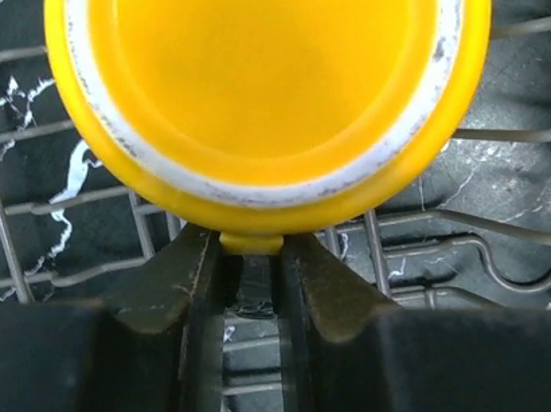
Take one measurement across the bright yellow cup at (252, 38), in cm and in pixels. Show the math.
Real size ≈ 8.6 cm
Edge pixels: (46, 38), (488, 38)
Size in the image = 488 - 46 = 442 px
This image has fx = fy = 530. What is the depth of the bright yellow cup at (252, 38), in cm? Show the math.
Distance from the camera = focal length × real size / size in the image = 530 × 8.6 / 442 = 10.3 cm
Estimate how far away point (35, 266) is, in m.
0.220
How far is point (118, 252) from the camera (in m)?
0.212
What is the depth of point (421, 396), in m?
0.034
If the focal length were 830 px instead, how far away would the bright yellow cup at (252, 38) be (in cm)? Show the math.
Distance from the camera = focal length × real size / size in the image = 830 × 8.6 / 442 = 16.1 cm
